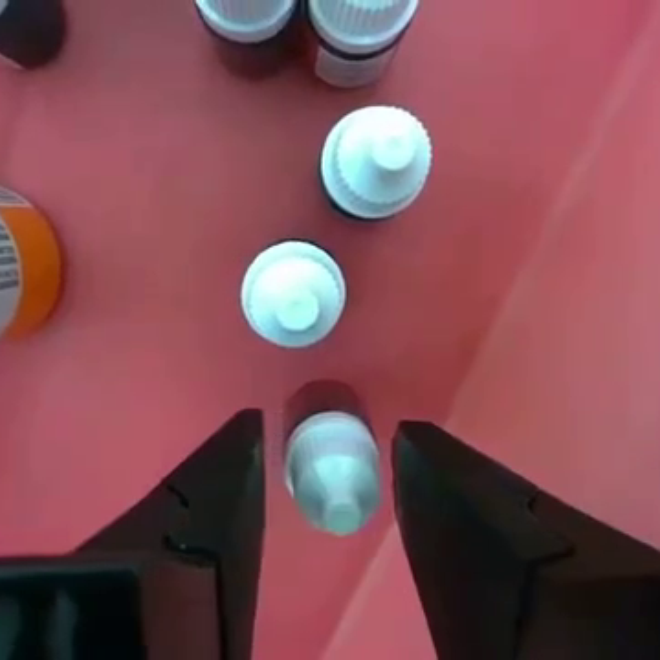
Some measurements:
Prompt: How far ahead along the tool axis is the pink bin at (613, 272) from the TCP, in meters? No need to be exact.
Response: 0.04 meters.

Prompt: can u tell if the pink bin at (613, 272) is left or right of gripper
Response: Right.

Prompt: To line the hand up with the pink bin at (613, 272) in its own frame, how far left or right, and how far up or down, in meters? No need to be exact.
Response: Right 0.07 meters, then up 0.02 meters.

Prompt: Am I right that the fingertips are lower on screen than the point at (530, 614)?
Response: No.

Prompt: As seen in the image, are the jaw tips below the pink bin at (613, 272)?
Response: Yes.

